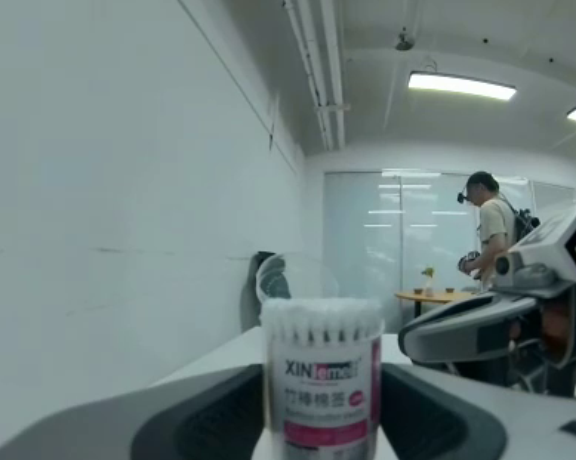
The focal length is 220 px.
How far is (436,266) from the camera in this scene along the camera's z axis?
2.547 meters

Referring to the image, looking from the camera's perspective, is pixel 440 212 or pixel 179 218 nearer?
pixel 179 218

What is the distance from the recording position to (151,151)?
0.753 m

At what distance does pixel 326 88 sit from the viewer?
2068mm

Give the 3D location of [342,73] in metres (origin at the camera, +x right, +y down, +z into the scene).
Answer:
(0.543, -1.754, 2.188)

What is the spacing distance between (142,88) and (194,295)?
0.836 meters

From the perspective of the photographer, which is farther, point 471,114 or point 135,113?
point 471,114

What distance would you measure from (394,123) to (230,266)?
10.306 ft

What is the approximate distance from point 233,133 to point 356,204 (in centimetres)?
208.2

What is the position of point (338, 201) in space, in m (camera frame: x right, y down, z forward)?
(0.687, -0.399, 3.031)

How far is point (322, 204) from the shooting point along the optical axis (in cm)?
307.5

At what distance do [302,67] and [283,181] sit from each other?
5.009ft

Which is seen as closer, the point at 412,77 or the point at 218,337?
the point at 218,337

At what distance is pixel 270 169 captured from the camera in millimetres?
1917

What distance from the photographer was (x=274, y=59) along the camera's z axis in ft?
6.436

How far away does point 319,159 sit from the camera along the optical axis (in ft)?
10.465

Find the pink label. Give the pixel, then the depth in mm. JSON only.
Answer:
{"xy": [323, 388], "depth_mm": 63}

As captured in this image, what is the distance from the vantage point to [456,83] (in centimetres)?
166.8
